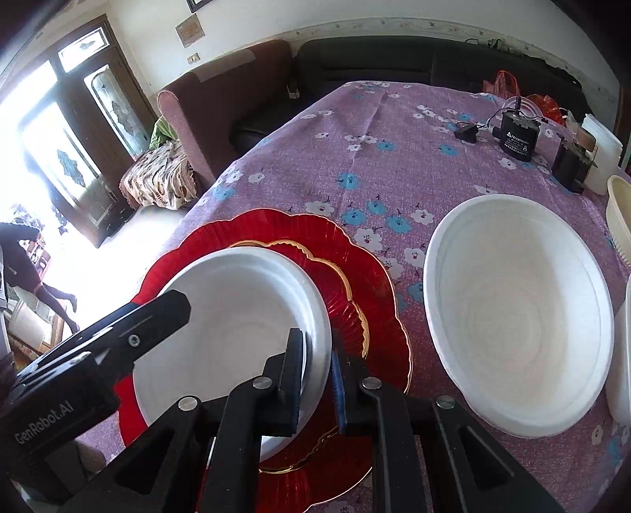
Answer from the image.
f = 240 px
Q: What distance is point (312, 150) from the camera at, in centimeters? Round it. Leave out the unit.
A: 29
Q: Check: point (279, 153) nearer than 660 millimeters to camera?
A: yes
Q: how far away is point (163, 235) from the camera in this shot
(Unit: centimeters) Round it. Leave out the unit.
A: 162
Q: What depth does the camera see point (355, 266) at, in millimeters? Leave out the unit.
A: 138
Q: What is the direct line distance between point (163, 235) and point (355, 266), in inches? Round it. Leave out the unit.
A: 75
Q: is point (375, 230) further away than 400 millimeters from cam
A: no
